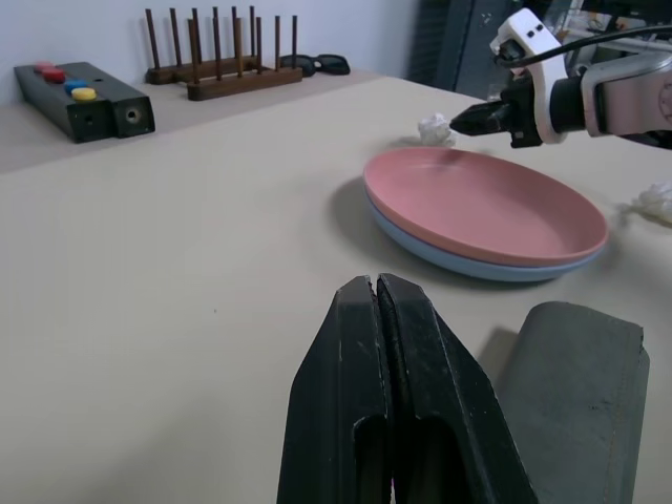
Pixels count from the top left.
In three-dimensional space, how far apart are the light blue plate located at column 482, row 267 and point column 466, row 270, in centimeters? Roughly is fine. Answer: Around 1 cm, point to point.
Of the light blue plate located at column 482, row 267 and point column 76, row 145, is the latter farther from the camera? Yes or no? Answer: Yes.
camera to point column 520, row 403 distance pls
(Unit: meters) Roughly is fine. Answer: Roughly 0.17 m.
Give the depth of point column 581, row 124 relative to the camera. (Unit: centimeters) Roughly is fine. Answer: I'd estimate 35 cm.
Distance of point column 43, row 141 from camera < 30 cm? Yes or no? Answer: No.
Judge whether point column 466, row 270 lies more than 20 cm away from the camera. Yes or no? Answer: Yes.
